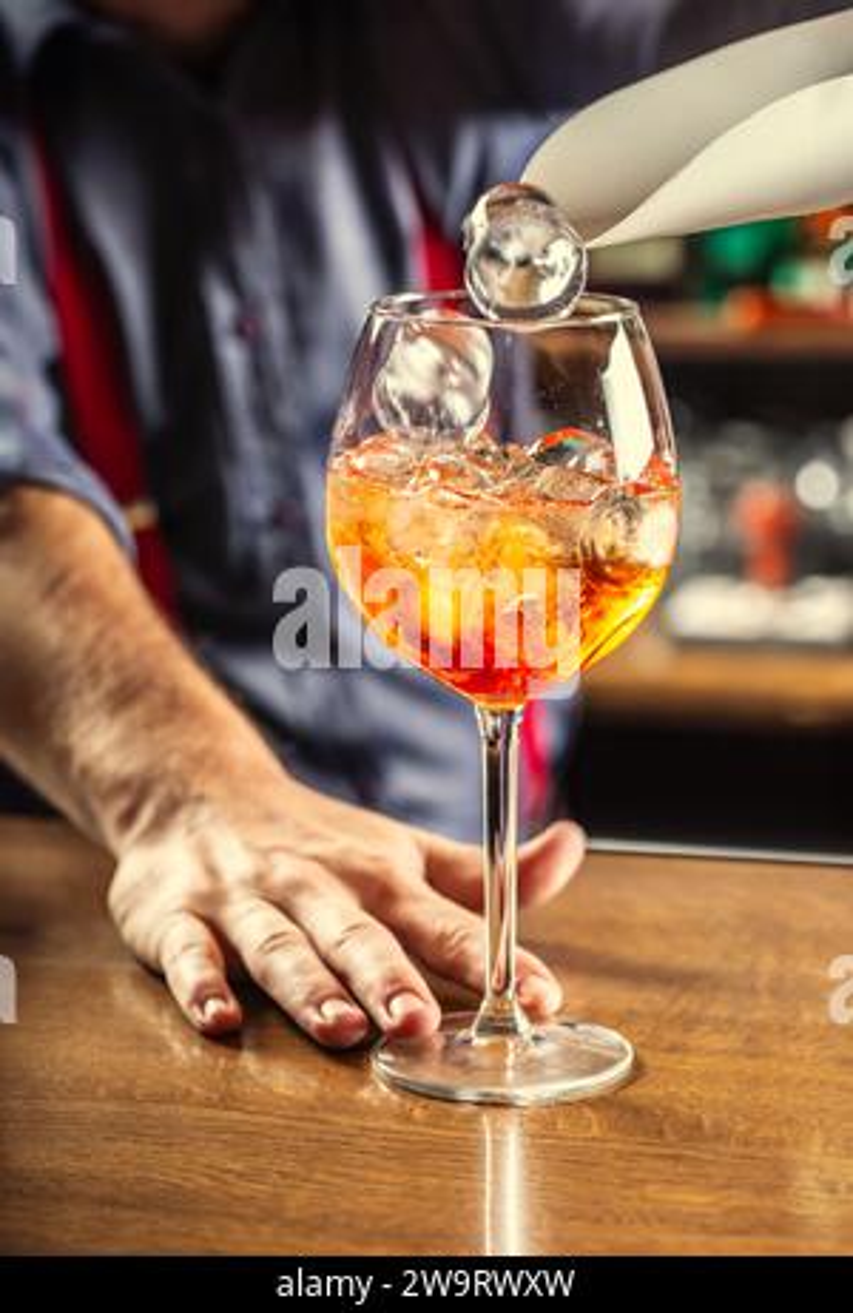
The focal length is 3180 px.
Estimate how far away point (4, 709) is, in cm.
119.2
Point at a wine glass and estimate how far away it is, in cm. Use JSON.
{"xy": [504, 589], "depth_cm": 85.8}
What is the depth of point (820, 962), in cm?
96.6
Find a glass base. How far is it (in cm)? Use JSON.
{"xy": [507, 1064], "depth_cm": 87.5}
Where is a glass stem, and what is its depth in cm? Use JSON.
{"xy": [501, 873], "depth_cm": 88.9}
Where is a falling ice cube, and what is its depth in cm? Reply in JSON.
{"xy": [521, 254], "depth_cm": 82.4}
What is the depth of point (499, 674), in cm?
88.8
